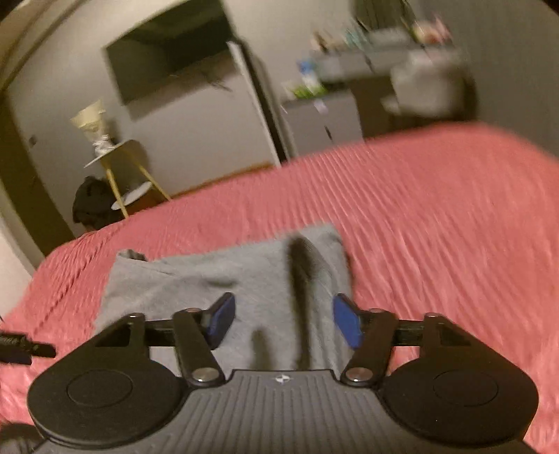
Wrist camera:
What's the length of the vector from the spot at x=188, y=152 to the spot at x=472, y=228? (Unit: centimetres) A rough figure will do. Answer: 206 centimetres
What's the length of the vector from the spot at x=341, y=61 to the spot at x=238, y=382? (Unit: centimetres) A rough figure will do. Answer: 152 centimetres
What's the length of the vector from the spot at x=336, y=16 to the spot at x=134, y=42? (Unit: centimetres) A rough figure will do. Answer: 146 centimetres
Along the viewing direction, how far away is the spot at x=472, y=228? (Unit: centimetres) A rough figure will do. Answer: 28 centimetres
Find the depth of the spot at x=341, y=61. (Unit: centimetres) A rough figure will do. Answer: 117 centimetres
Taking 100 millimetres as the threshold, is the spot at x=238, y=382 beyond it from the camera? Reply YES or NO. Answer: NO
